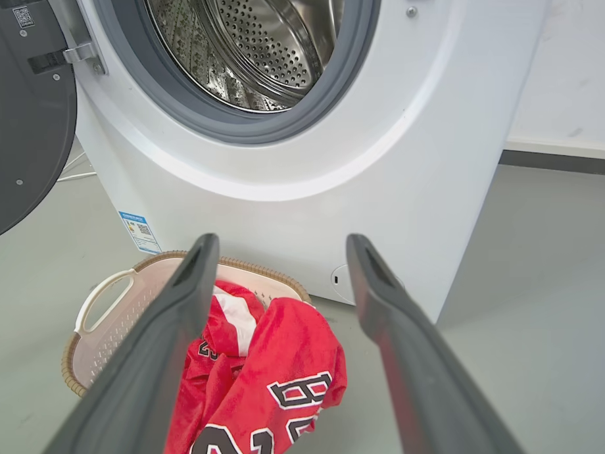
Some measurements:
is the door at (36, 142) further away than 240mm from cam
Yes.
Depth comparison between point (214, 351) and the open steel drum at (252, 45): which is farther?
The open steel drum at (252, 45).
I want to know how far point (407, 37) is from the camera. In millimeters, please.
~302mm.
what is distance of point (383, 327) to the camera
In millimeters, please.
~82mm.
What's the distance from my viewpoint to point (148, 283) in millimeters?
~508mm.
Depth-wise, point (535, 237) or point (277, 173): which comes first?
Point (277, 173).
